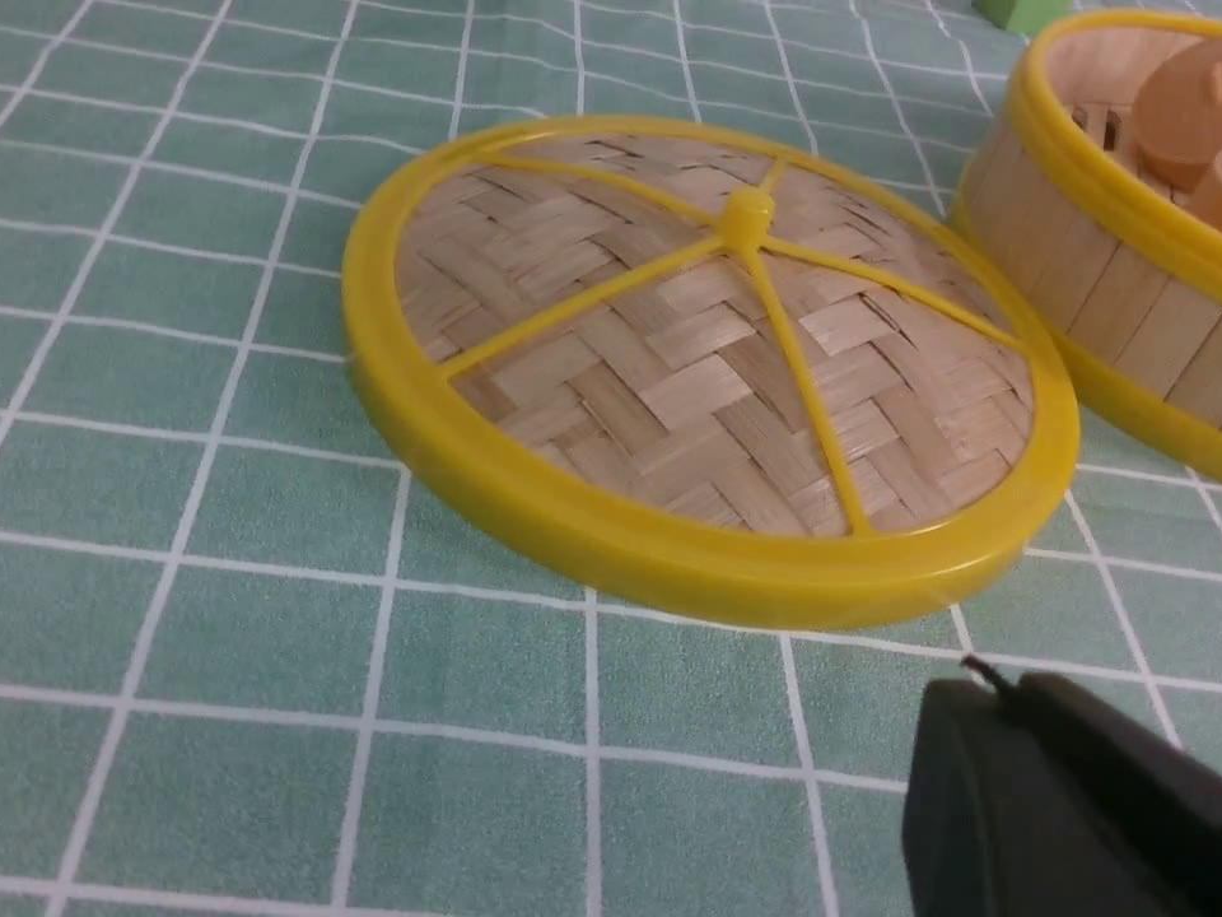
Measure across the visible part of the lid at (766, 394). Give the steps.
Real span: about 20.4 cm
Endpoints: (350, 242), (1057, 501)
Apparent span = sqrt((1057 - 350)^2 + (501 - 242)^2) = 753 px
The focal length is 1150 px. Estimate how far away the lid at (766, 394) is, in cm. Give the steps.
Distance = focal length * real span / apparent span = 1150 * 20.4 / 753 = 31.2 cm
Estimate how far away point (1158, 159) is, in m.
0.430
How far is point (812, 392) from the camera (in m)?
0.299
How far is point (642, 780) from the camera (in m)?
0.238
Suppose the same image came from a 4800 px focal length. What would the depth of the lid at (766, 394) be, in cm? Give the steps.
Distance = focal length * real span / apparent span = 4800 * 20.4 / 753 = 130.0 cm
